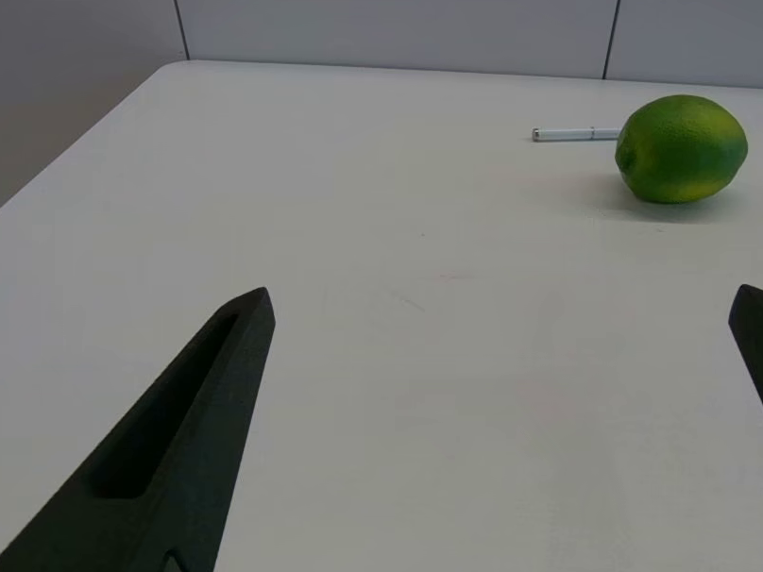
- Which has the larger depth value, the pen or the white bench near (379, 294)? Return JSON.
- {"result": "pen"}
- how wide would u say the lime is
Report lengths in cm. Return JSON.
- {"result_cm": 7.6}
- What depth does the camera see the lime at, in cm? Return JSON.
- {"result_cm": 36.7}
